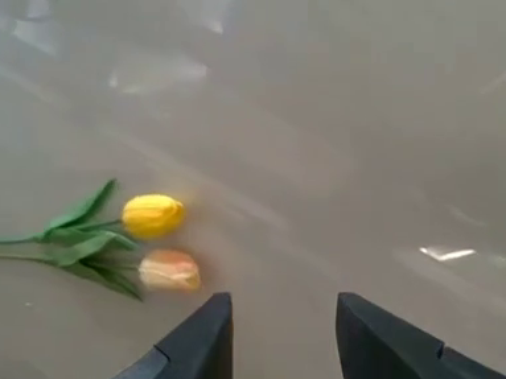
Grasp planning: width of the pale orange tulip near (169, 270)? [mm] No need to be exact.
Best guess: 29 millimeters.
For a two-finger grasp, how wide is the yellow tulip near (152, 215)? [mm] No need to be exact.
Close to 33 millimeters.
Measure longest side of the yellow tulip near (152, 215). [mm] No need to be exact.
Maybe 47 millimeters.
